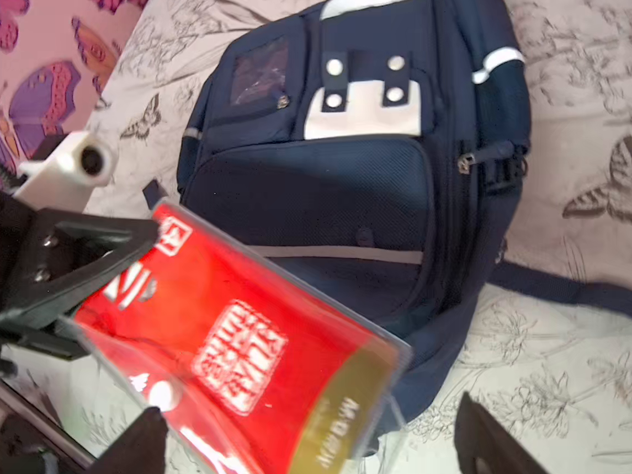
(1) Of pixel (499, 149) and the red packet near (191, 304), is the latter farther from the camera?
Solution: nope
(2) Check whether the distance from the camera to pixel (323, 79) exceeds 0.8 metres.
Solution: nope
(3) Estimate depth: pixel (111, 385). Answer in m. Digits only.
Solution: 0.460
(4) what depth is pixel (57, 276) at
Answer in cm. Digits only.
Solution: 20.5
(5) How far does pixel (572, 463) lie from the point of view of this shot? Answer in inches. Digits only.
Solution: 11.5
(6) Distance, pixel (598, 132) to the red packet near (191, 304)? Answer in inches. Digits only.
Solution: 15.1
